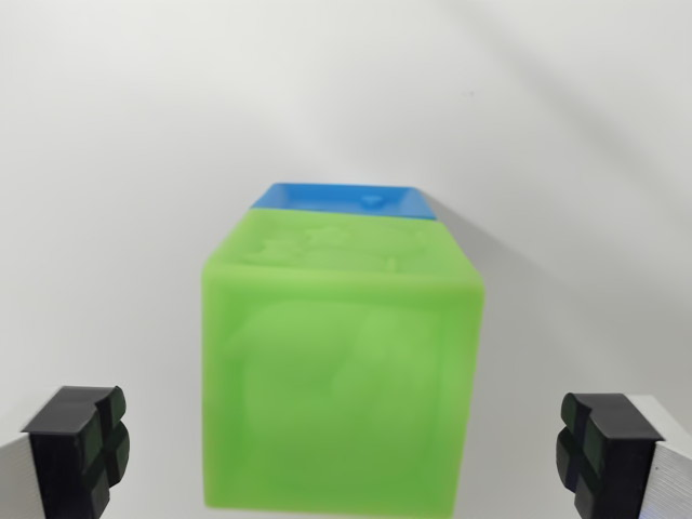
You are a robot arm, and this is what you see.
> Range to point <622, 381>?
22.5 cm
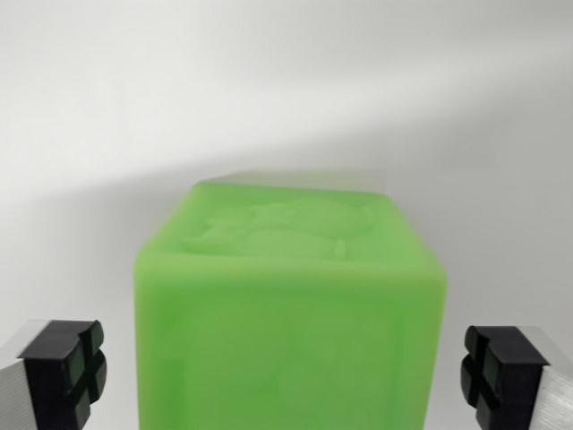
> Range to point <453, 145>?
12.1 cm
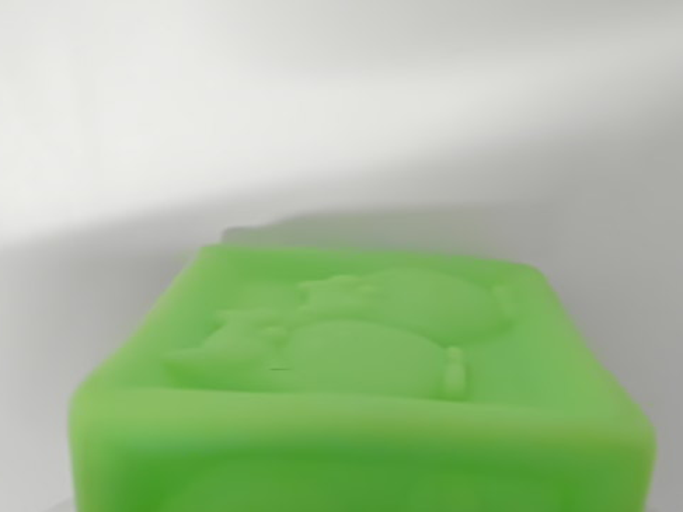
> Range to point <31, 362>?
12.7 cm
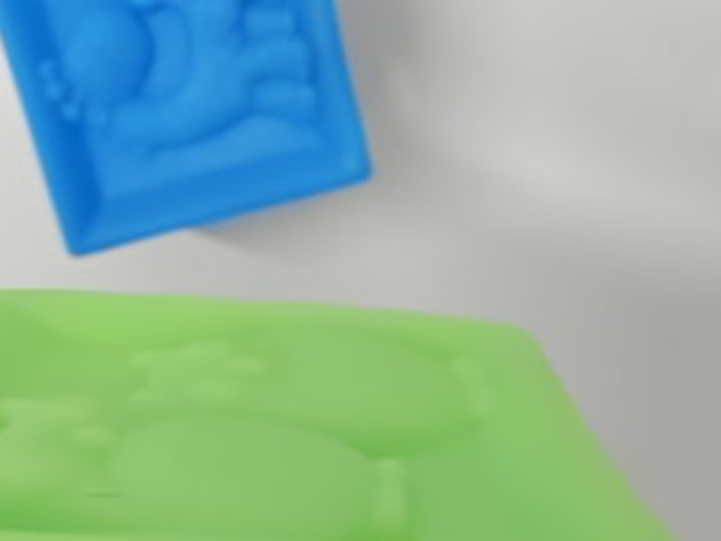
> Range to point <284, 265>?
25.1 cm
